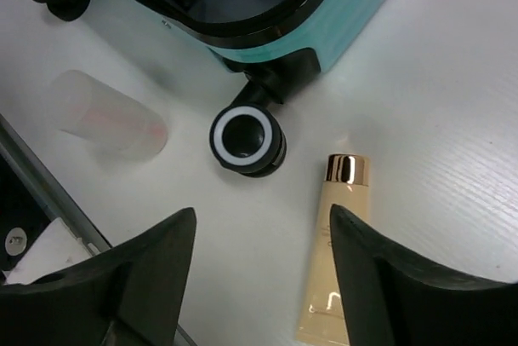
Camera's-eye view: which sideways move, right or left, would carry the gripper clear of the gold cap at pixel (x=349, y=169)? left
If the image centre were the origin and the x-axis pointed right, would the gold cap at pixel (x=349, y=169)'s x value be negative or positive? positive
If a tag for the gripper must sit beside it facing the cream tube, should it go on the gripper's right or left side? right
